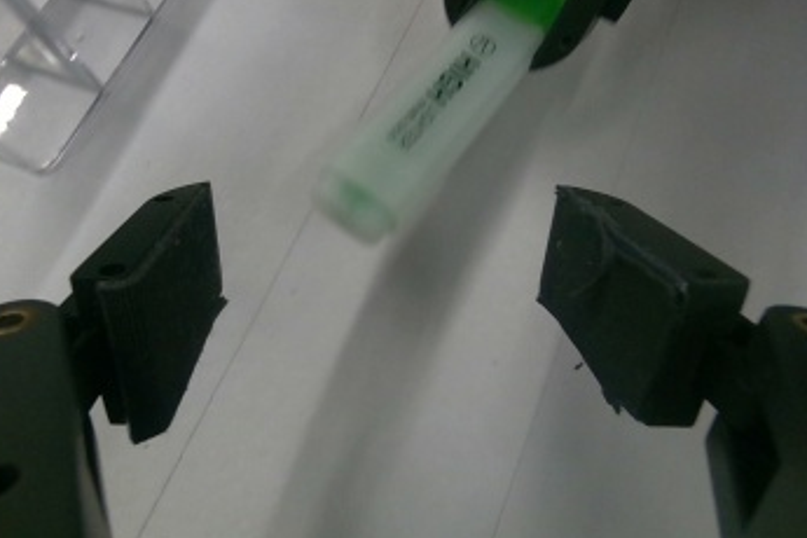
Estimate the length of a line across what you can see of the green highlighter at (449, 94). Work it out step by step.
Real size ≈ 2.1 cm
Endpoints: (422, 70), (483, 124)
Apparent size = √((483 - 422)² + (124 - 70)²) = 81 px
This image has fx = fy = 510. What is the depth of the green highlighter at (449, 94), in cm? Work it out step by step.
Distance from the camera = focal length · real size / apparent size = 510 · 2.1 / 81 = 13.2 cm
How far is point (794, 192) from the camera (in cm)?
15.9
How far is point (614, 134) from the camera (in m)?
0.174
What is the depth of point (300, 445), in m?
0.155
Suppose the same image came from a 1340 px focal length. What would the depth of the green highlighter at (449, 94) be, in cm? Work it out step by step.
Distance from the camera = focal length · real size / apparent size = 1340 · 2.1 / 81 = 34.7 cm
